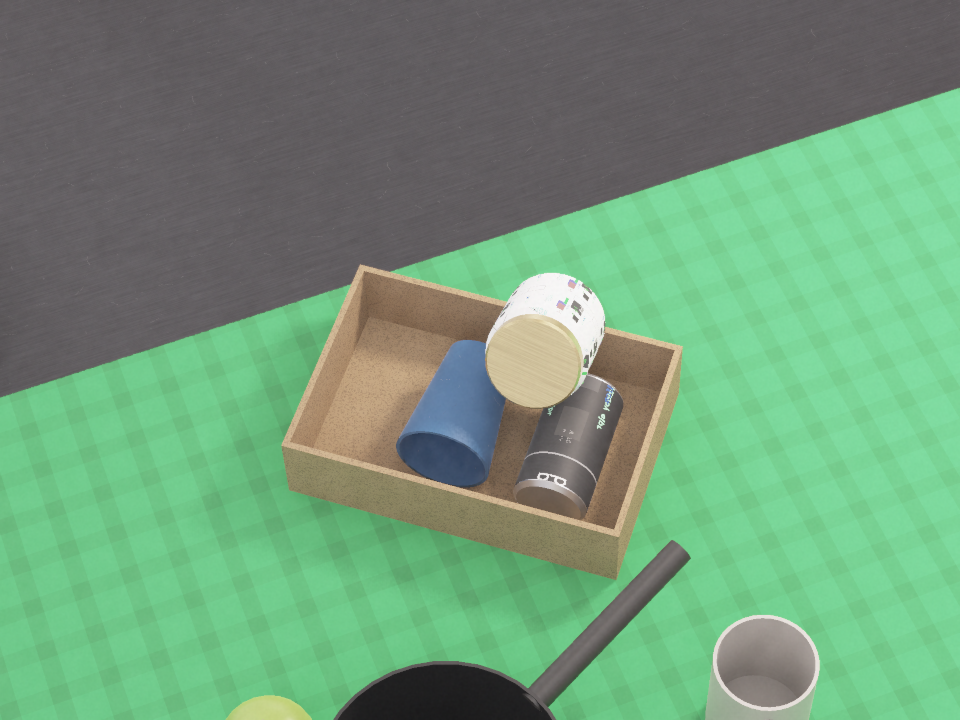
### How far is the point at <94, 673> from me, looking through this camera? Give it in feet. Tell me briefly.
Maybe 6.5 feet.

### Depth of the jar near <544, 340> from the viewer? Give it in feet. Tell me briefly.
Approximately 6.5 feet.

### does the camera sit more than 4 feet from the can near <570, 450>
yes

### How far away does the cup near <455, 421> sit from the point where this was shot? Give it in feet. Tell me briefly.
It's 6.6 feet away.

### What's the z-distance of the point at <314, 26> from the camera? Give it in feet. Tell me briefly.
11.9 feet, roughly.

